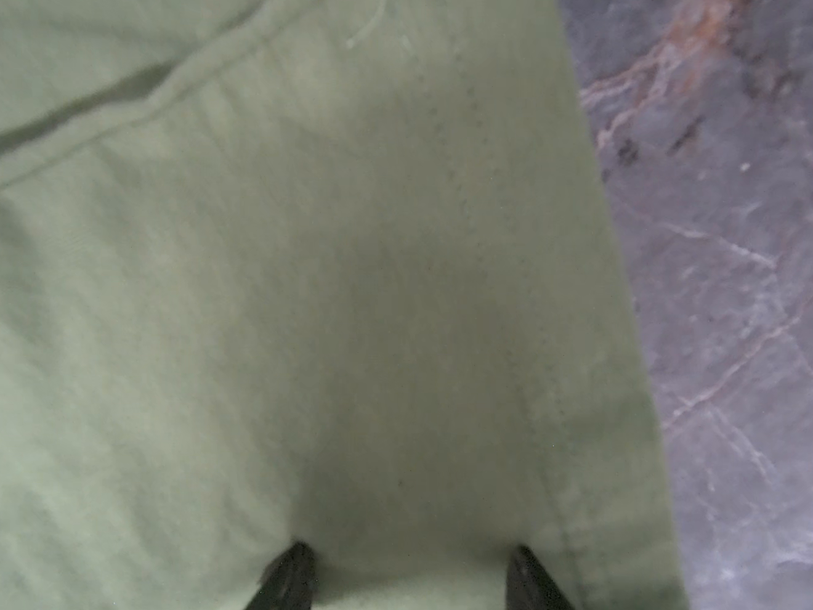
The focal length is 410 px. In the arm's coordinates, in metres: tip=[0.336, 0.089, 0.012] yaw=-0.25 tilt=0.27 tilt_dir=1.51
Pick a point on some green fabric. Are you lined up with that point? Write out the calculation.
Green fabric: at (254, 317)
Where the gripper would land: (408, 563)
Error right in the picture ≈ -0.029 m
Error up in the picture ≈ 0.054 m
Picture right, in the arm's axes = (cos(yaw), sin(yaw)) = (cos(-0.25), sin(-0.25)) = (0.969, -0.247)
Picture up, in the arm's axes = (-sin(yaw), cos(yaw)) = (0.247, 0.969)
Move = error right × picture right + error up × picture up = -0.029 × (0.969, -0.247) + 0.054 × (0.247, 0.969) = (-0.015, 0.059) m
Goal = tip + move = (0.336, 0.089) + (-0.015, 0.059) = (0.321, 0.148) m
Length of the move = √((-0.015)² + 0.059²) = 0.061 m
Lined up (within 0.02 m)? 0.061 ≥ 0.02, so no
